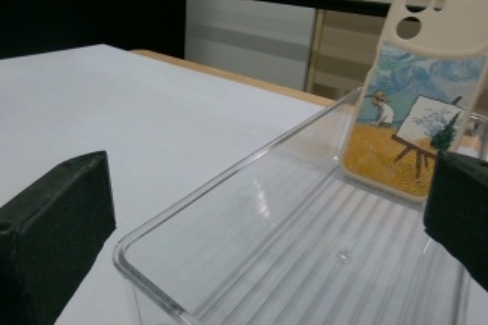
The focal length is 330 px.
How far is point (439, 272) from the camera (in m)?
0.20
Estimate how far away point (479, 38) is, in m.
0.24
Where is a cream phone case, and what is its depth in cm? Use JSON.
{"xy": [429, 83], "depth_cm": 25.2}
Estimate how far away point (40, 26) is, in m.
1.26
